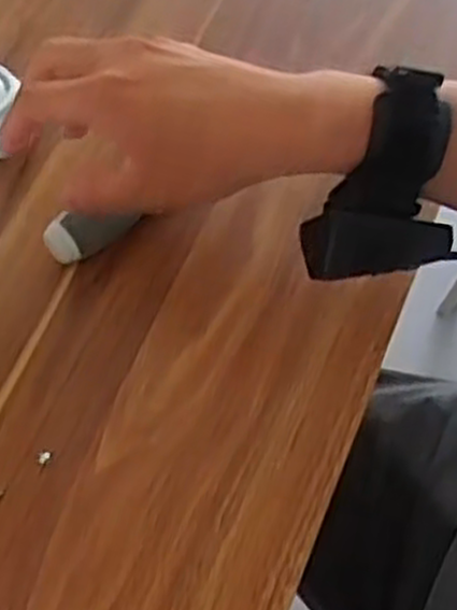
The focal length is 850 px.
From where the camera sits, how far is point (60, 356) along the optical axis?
1.479 ft

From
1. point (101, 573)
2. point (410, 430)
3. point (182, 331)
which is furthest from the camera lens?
point (410, 430)

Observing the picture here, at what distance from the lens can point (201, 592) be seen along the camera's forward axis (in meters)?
0.387

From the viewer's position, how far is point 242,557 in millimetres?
394

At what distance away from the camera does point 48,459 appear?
1.368ft

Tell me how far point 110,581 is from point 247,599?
0.215ft

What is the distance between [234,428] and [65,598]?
0.390ft

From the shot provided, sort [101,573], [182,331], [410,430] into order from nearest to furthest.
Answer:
[101,573] → [182,331] → [410,430]

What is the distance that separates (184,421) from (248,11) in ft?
0.932

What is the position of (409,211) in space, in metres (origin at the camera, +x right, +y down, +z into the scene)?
(0.087, -0.044, 0.419)

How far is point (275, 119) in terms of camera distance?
393 millimetres

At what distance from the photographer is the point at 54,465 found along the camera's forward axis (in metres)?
0.416

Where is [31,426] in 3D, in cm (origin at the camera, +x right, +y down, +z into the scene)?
(-10.0, 6.2, 42.7)

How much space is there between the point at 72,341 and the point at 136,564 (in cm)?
12.7

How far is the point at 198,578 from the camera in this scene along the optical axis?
15.34 inches

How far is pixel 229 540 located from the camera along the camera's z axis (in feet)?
1.304

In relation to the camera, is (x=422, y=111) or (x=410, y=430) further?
(x=410, y=430)

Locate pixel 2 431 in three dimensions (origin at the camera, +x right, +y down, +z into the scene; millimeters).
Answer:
(-115, 65, 426)

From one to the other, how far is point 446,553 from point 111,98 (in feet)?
1.177

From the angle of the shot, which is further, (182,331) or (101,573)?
(182,331)

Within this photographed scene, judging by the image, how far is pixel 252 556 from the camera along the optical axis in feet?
1.294

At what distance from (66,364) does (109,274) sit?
0.183 feet
